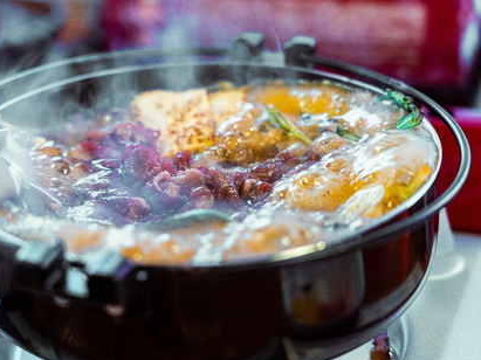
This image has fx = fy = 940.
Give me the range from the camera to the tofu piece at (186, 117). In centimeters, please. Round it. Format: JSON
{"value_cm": 53}
